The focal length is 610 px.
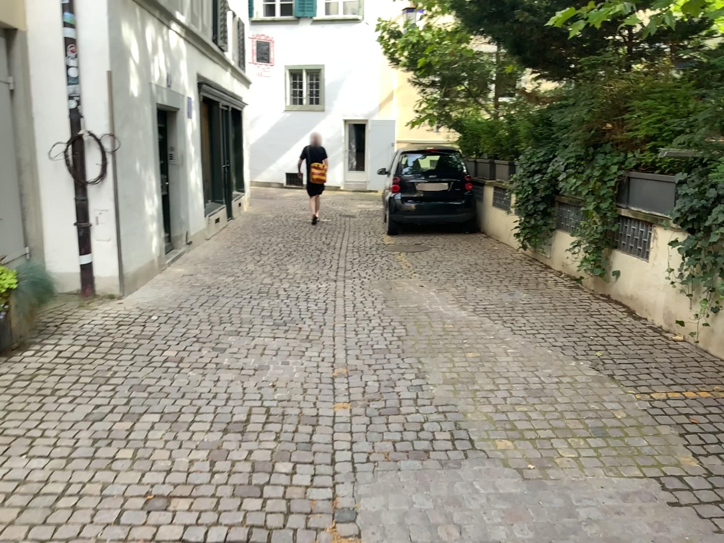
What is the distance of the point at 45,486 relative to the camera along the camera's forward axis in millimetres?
2611

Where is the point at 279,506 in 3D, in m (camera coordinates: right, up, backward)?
(-0.32, -0.98, -2.52)

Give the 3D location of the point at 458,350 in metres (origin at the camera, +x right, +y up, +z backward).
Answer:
(0.75, -0.58, -4.47)

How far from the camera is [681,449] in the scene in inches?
118

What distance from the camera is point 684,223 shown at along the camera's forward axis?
4.44 meters

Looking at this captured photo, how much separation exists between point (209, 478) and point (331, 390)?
1.16 meters

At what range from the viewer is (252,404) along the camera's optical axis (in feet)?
11.5

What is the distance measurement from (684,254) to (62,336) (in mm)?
4636

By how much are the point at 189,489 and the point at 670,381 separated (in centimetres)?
300

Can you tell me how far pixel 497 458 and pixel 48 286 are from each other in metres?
3.40

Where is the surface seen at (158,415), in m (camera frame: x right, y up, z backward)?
(-1.08, -0.79, -3.32)

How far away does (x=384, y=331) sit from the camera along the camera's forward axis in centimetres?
497

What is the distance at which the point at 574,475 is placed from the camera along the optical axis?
2773mm

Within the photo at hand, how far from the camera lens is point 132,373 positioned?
12.8 ft

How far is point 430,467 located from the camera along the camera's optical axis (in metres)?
2.86

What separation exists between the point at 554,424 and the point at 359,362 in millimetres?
1442

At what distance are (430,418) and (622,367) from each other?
1585 mm

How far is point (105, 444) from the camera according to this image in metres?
2.99
